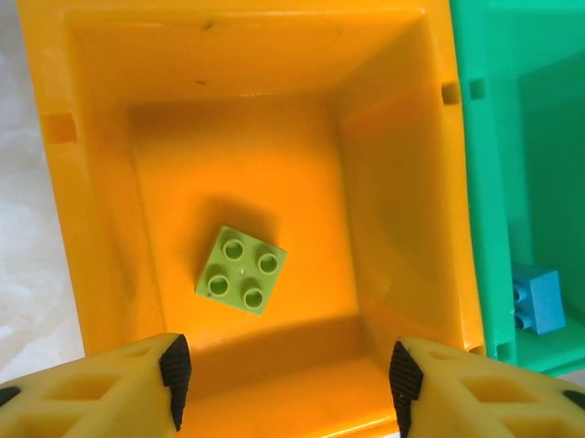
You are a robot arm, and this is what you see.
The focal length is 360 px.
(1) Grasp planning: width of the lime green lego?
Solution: about 31 millimetres
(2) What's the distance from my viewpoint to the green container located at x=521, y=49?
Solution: about 157 millimetres
